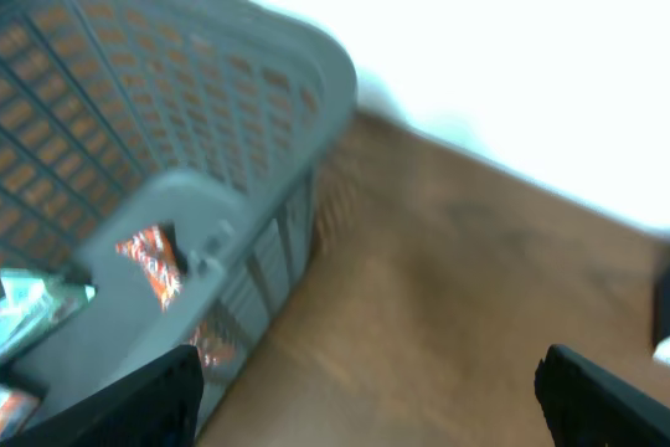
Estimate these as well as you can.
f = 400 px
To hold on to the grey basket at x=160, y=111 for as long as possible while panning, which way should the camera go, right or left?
left

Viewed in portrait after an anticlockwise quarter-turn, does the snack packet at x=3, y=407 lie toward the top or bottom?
bottom

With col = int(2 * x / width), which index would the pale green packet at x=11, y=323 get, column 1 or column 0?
column 0

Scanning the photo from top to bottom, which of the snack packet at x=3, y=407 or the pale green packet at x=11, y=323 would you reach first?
the pale green packet

